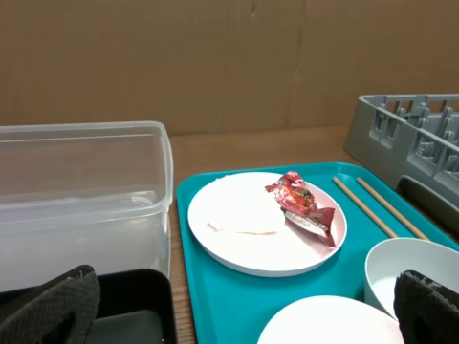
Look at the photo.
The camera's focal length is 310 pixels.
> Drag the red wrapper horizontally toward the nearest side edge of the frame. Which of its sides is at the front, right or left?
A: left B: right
B: right
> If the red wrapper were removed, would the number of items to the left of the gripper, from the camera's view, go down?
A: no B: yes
A: no
